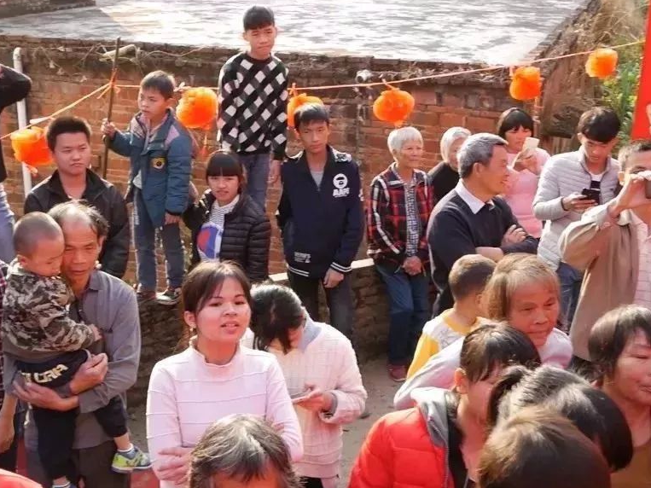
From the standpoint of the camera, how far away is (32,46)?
935cm

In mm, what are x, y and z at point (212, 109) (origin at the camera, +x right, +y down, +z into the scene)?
(-747, -890, 6029)

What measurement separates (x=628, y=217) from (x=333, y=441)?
1.60 meters

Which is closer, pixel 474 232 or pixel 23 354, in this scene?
pixel 23 354

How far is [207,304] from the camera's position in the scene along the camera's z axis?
3.10m

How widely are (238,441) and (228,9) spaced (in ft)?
38.6

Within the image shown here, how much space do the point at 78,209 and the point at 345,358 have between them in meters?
1.20

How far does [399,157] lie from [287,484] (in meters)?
3.42

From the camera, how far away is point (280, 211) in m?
5.66

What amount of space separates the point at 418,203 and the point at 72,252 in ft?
8.85

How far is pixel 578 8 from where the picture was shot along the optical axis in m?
14.0

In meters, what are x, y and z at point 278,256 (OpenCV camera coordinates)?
(-0.48, 0.13, 9.36)

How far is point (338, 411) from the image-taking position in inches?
136

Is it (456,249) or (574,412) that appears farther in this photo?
(456,249)

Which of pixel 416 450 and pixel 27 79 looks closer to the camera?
pixel 416 450

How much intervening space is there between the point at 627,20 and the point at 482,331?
49.5 feet

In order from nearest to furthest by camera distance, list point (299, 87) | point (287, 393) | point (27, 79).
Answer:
point (287, 393)
point (27, 79)
point (299, 87)

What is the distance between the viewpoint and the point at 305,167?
5.52 metres

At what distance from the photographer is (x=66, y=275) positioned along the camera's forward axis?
11.5ft

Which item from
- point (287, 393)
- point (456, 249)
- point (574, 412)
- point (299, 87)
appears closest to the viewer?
point (574, 412)

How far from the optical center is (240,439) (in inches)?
92.9

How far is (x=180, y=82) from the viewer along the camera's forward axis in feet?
29.3

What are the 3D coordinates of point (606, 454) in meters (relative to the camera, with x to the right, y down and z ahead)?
(0.72, 0.54, 2.40)
